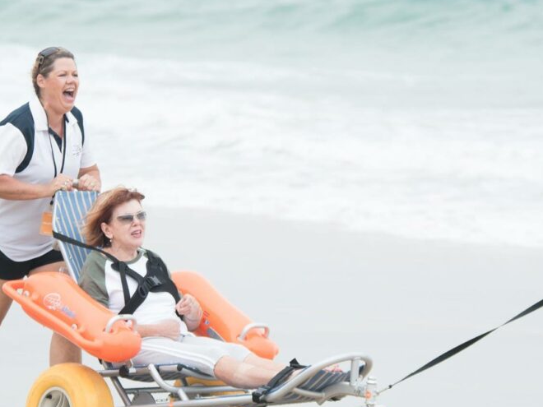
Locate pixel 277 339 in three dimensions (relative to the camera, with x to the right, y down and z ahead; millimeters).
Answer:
(32, 714, 15364)

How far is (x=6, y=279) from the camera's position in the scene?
11.7m

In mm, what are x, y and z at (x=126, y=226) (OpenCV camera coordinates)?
(-556, 88, 11180)

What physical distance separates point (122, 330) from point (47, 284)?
0.56 metres

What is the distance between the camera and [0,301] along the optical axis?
11810 millimetres

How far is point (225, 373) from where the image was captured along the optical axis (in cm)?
1061

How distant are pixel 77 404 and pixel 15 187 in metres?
0.95

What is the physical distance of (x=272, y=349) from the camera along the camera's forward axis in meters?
11.2

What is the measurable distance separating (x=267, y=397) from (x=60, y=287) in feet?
3.62

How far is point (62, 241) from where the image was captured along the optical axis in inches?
448

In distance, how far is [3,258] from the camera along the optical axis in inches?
459

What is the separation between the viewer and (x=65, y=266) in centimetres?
1189

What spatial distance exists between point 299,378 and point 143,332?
1.09 meters

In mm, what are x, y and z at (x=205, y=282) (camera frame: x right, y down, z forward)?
(-267, 319, 11792)

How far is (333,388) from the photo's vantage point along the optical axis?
10.3 metres

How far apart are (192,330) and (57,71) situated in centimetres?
116

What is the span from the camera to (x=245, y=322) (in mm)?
11461

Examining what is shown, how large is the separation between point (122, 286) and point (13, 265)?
0.70 m
